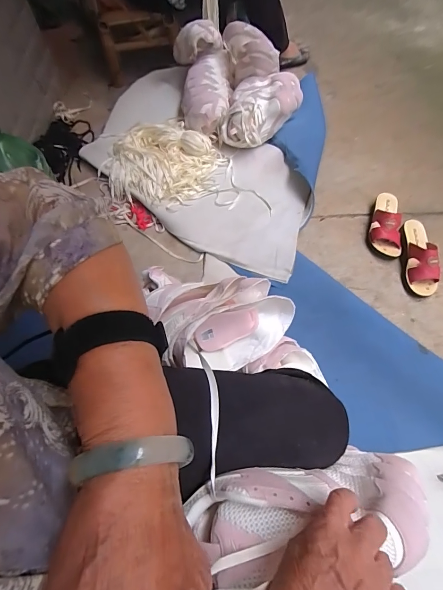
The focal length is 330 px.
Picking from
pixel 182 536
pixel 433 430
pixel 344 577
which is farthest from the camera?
pixel 433 430

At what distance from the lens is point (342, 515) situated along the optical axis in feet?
0.859

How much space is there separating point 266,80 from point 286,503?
114.3 centimetres

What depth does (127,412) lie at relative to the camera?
6.80 inches

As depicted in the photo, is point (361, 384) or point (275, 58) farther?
point (275, 58)

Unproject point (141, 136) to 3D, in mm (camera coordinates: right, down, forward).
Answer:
(-254, -504, 1054)

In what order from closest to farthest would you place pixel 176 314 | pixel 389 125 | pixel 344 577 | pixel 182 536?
1. pixel 182 536
2. pixel 344 577
3. pixel 176 314
4. pixel 389 125

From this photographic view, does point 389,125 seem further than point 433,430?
Yes

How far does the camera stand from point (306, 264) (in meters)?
0.887

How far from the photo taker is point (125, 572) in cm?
13.7

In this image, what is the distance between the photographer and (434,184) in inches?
41.48

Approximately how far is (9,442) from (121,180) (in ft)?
3.093

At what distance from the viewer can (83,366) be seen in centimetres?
18.6

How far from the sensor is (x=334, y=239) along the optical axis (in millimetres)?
967

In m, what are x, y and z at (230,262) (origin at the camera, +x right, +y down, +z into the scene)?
(0.025, -0.090, 0.914)

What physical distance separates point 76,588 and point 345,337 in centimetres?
75.9

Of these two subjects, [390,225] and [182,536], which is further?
[390,225]

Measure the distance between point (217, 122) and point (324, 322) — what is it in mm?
699

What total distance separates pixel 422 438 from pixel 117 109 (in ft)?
4.536

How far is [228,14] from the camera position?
1.151 m

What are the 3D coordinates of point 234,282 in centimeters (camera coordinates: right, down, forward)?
(2.2, -2.3, 57.6)

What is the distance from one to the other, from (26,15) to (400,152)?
4.039 ft

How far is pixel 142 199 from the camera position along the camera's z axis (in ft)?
3.241
